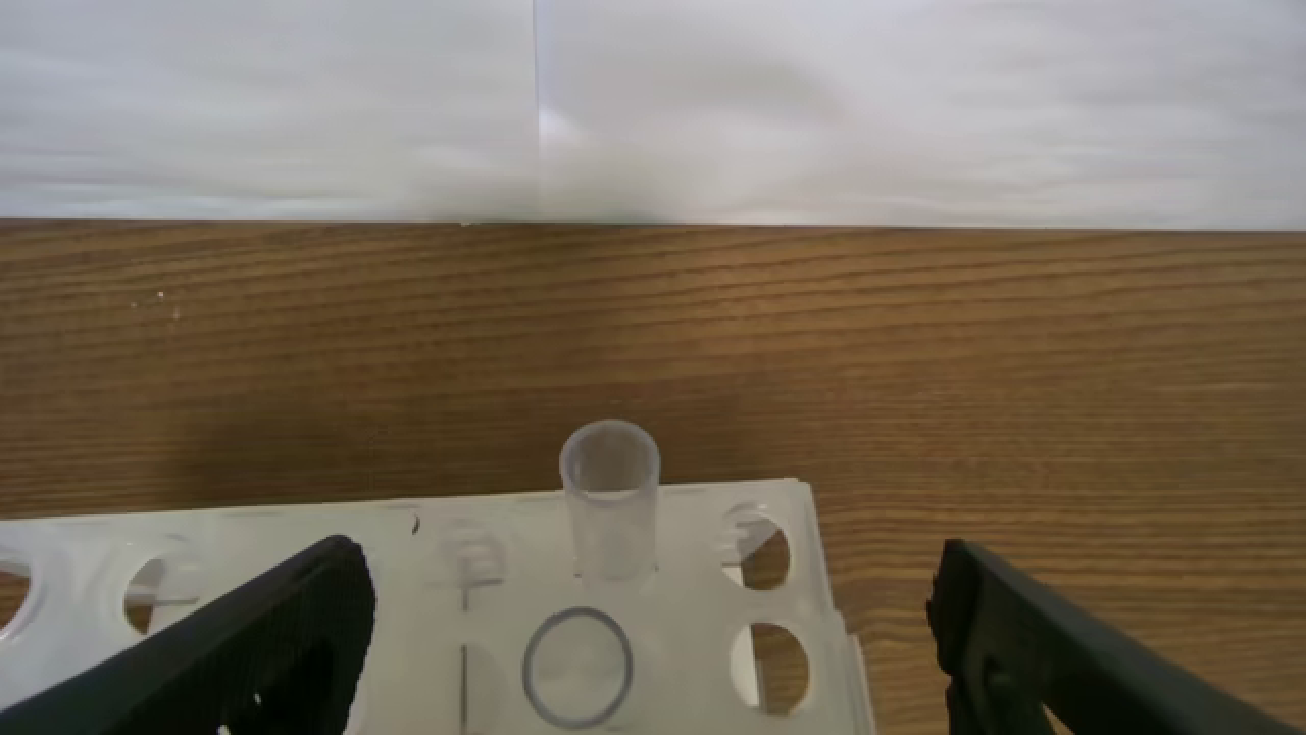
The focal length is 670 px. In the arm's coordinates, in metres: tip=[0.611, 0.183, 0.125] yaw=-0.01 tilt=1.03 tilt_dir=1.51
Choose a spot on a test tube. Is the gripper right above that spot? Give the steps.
Test tube: pixel (609, 460)
Spot straight below the gripper: (631, 631)
Offset right in the picture: about -0.007 m
Offset up in the picture: about 0.038 m
Picture right, in the arm's axes = (cos(yaw), sin(yaw)) = (cos(-0.01), sin(-0.01)) = (1.000, -0.010)
Picture up, in the arm's axes = (-sin(yaw), cos(yaw)) = (0.010, 1.000)
Move = offset right * picture right + offset up * picture up = -0.007 * (1.000, -0.010) + 0.038 * (0.010, 1.000) = (-0.007, 0.038) m
Goal = tip + move = (0.611, 0.183) + (-0.007, 0.038) = (0.604, 0.221) m
Distance to move = sqrt((-0.007)^2 + 0.038^2) = 0.039 m
Lined up (within 0.02 m)? 0.039 >= 0.02, so no
